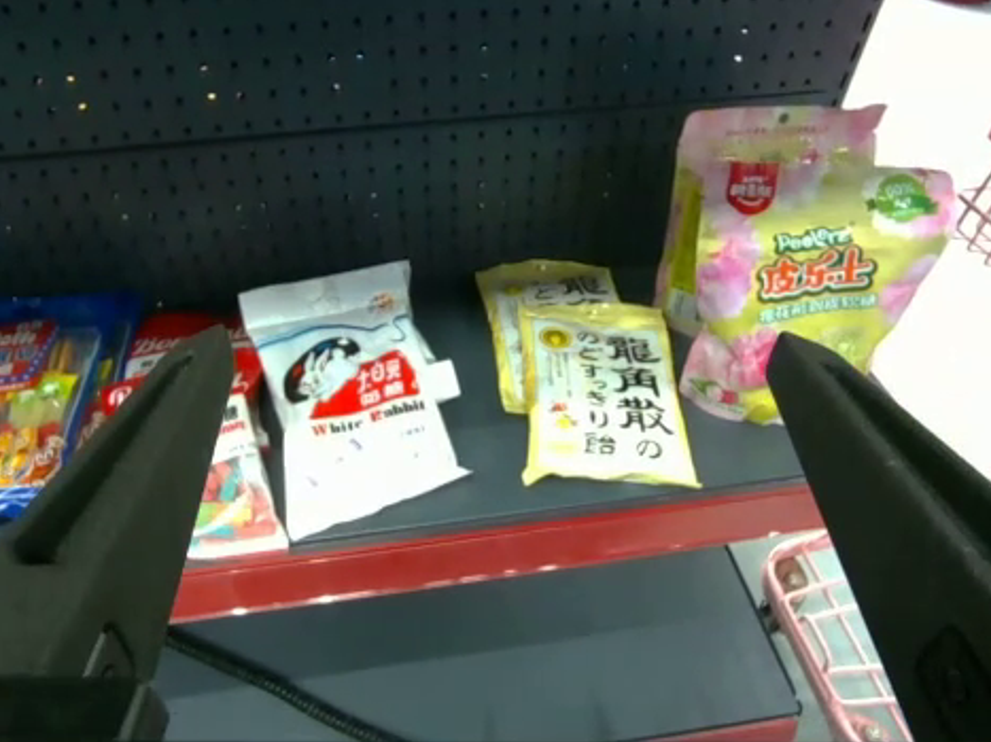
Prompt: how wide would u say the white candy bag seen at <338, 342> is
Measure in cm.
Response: approximately 12.0 centimetres

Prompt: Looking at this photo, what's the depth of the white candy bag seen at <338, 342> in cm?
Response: approximately 55.9 centimetres

